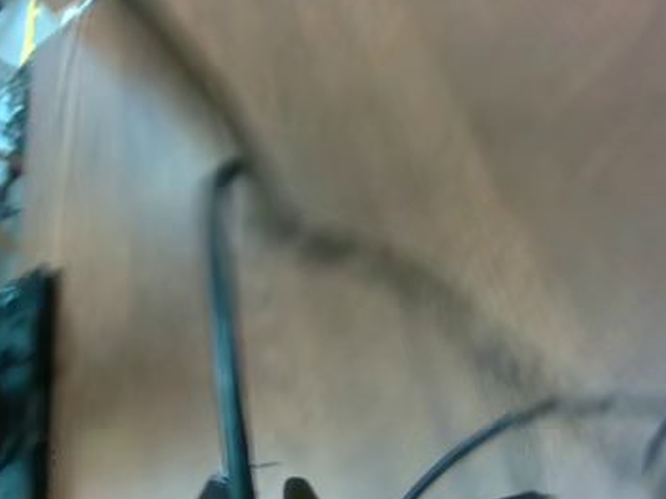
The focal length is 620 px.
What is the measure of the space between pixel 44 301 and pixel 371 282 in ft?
0.955

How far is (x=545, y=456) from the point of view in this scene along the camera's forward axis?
29.7cm

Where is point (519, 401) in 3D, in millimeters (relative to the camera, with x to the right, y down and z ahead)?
(93, 77, 314)

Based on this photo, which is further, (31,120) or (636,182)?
(31,120)

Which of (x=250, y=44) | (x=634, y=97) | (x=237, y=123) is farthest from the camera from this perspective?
(x=250, y=44)

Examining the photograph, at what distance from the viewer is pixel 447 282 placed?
0.363 metres

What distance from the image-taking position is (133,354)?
1.470 feet

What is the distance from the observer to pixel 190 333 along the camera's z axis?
43.2 centimetres

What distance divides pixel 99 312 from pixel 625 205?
0.382 metres

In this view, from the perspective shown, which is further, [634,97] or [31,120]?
[31,120]

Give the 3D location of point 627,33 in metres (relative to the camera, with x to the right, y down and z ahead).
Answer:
(0.175, -0.130, 0.394)

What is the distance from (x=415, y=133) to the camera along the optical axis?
16.86 inches

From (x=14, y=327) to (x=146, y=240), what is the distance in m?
0.133

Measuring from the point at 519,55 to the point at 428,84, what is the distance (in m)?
0.061

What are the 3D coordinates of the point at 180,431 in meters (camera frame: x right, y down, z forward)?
(-0.101, 0.121, 0.394)

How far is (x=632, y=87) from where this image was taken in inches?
14.71

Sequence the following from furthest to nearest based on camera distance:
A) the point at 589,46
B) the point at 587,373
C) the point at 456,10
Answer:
the point at 456,10
the point at 589,46
the point at 587,373

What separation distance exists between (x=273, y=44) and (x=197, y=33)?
0.372 ft

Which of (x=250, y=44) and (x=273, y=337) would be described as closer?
(x=273, y=337)

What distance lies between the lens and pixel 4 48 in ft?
10.157

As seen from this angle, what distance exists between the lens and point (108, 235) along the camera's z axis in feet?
1.736

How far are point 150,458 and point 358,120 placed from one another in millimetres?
280

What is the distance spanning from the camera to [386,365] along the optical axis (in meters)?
0.355
